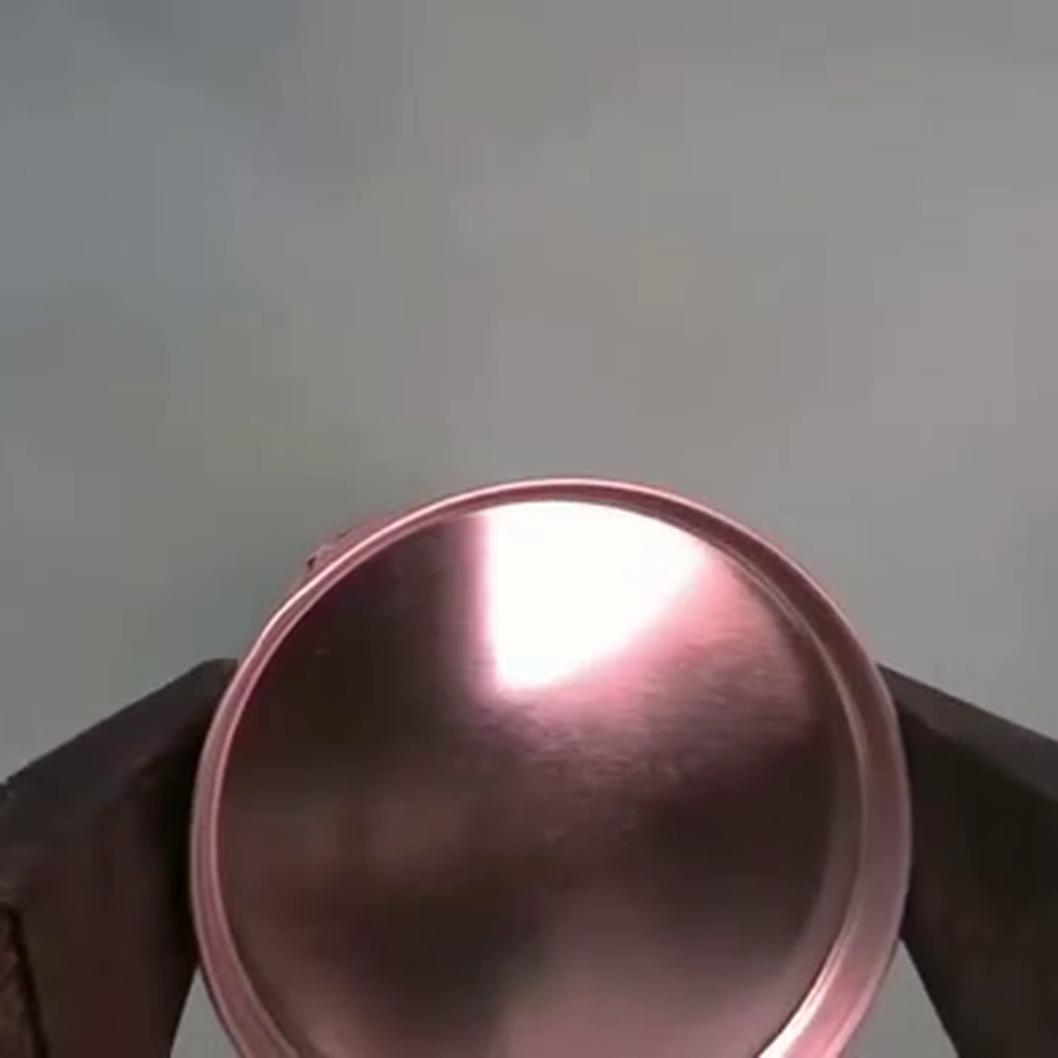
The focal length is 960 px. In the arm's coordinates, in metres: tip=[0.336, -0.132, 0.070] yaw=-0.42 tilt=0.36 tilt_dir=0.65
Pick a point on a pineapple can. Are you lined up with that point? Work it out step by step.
Pineapple can: at (545, 780)
Spot straight below the gripper: (546, 703)
Gap right in the picture: about -0.006 m
Gap up in the picture: about -0.001 m
Picture right, in the arm's axes = (cos(yaw), sin(yaw)) = (cos(-0.42), sin(-0.42)) = (0.913, -0.408)
Picture up, in the arm's axes = (-sin(yaw), cos(yaw)) = (0.408, 0.913)
Move = gap right * picture right + gap up * picture up = -0.006 * (0.913, -0.408) + (-0.001) * (0.408, 0.913) = (-0.006, 0.002) m
New position = tip + move = (0.336, -0.132) + (-0.006, 0.002) = (0.330, -0.130) m
Length of the move = sqrt((-0.006)^2 + 0.002^2) = 0.006 m
Lined up (within 0.02 m)? 0.006 < 0.02, so yes
